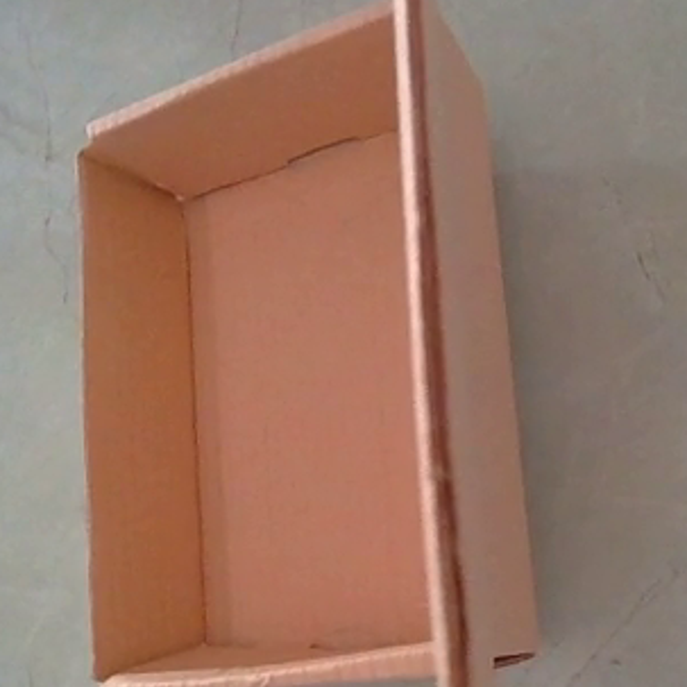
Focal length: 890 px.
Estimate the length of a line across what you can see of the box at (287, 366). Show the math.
Actual span ≈ 15.1 cm
Endpoints: (258, 55), (318, 680)
Span in the image = sqrt((318 - 258)^2 + (680 - 55)^2) = 628 px
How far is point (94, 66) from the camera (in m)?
0.293
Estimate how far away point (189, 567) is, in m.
0.250
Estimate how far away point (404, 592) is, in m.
0.238
